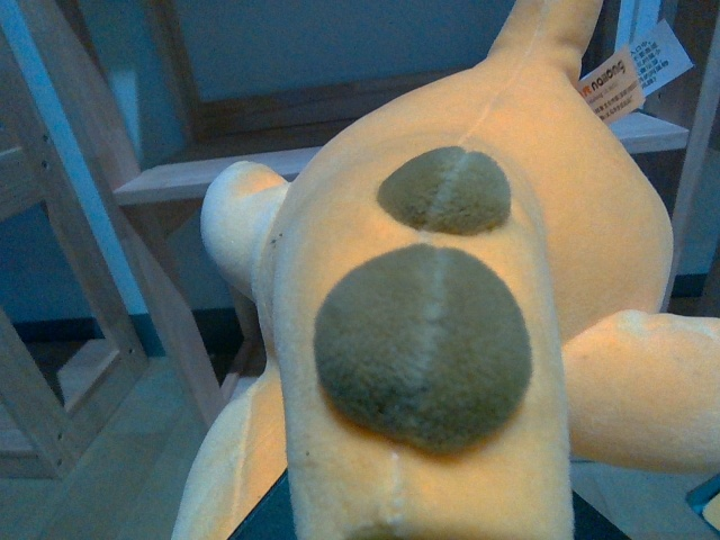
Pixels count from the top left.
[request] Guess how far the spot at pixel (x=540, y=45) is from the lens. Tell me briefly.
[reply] Close to 0.151 m.
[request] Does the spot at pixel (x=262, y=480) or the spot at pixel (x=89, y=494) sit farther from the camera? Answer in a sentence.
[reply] My answer is the spot at pixel (x=89, y=494).
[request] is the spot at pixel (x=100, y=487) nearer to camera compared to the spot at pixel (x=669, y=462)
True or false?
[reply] False
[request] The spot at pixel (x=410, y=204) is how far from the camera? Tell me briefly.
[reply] Close to 0.065 m.
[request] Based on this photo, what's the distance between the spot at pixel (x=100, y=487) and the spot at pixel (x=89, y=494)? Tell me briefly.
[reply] 0.018 m
